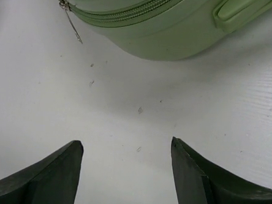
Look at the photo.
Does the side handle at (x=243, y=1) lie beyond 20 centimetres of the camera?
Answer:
no
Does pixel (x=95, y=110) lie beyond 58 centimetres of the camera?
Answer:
no
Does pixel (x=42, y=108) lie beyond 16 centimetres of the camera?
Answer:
yes
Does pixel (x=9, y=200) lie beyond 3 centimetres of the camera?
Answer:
yes
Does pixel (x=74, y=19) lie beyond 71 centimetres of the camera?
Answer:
no
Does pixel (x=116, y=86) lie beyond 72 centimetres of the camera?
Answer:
no
